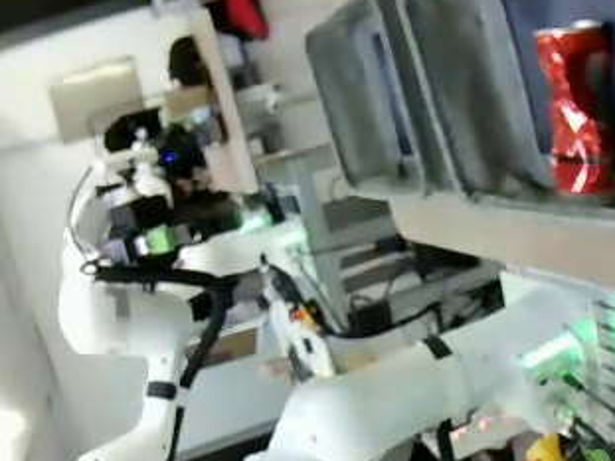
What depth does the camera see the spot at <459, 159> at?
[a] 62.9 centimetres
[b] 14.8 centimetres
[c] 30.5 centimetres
a

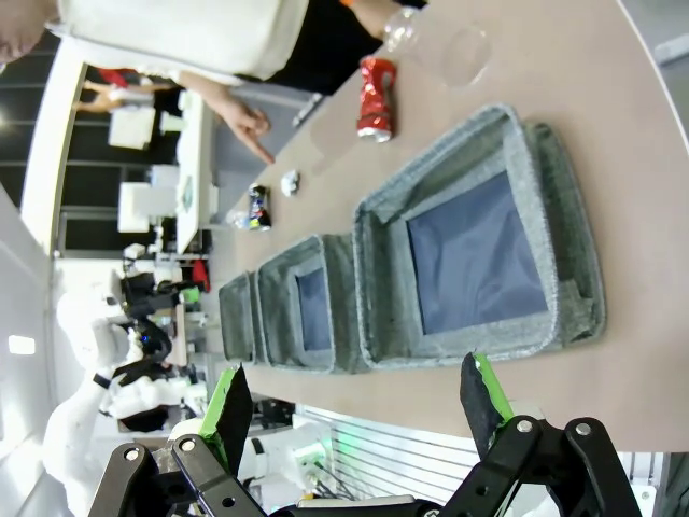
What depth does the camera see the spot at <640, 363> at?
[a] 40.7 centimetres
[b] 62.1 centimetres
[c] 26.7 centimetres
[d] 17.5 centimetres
c

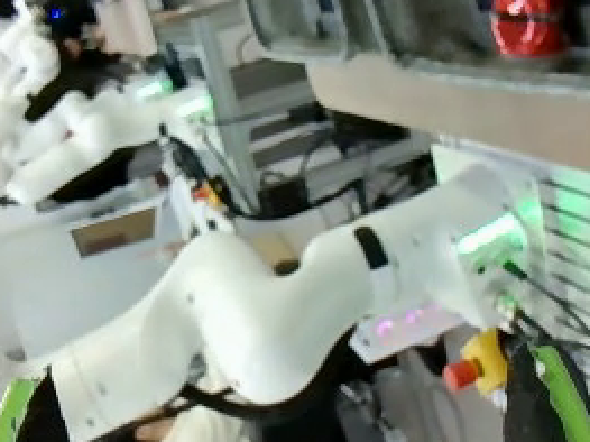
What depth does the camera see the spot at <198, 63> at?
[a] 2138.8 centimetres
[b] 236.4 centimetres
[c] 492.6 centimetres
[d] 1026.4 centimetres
b

